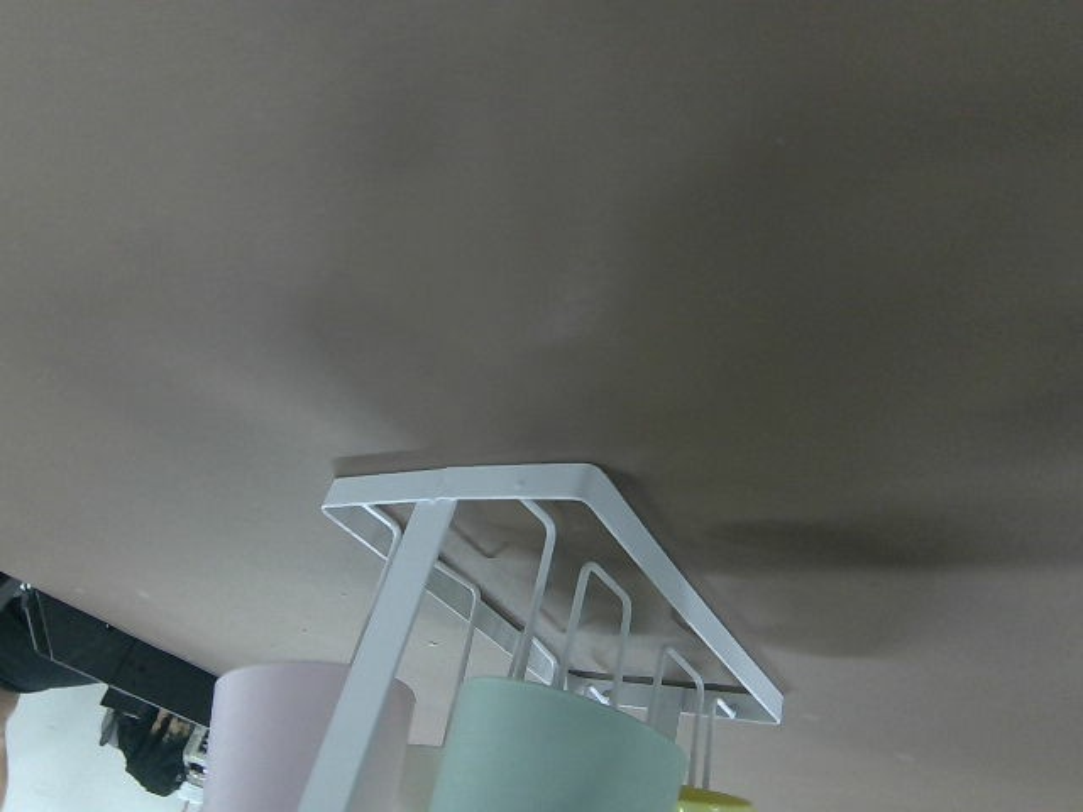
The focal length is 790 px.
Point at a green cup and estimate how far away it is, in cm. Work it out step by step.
Location: (528, 748)
Edge pixels: (445, 745), (674, 745)
Span in pixels = 674 − 445 = 229 px
Actual span ≈ 6.8 cm
Distance from the camera = focal length × actual span / span in pixels = 790 × 6.8 / 229 = 23.5 cm
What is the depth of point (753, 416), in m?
0.225
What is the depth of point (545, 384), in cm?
24.0
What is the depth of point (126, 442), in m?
0.370
